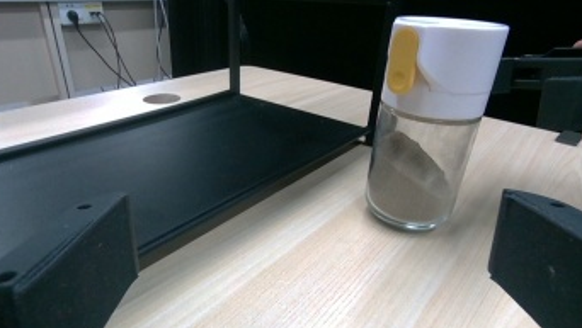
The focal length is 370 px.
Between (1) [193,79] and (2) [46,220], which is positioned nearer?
(2) [46,220]

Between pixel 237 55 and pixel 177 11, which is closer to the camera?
pixel 237 55

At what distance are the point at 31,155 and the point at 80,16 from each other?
1.449m

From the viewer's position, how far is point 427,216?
0.788 feet

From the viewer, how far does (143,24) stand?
171.0 centimetres

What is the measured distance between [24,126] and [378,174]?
381mm

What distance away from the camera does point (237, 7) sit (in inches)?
17.24

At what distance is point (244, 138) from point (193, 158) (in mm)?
60

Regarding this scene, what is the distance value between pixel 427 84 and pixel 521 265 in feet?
0.430

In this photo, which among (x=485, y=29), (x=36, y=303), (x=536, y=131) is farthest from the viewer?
(x=536, y=131)

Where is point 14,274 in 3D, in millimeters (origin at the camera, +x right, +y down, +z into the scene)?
(-42, 17, 54)

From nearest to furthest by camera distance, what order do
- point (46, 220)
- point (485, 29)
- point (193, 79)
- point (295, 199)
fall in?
point (485, 29) → point (46, 220) → point (295, 199) → point (193, 79)

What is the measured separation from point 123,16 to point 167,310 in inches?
68.80

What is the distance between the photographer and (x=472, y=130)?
0.217 meters

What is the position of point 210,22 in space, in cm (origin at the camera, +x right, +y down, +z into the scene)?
(-33.0, -57.5, 151.4)

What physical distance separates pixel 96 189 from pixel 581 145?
483 mm

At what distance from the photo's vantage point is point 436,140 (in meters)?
0.215

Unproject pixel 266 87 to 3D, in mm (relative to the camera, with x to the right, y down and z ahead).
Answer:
(-39, -118, 577)

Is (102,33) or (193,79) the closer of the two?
(193,79)

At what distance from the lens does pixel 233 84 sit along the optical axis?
47.7cm

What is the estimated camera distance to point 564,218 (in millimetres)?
77

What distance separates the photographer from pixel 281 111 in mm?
432

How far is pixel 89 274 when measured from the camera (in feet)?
0.225
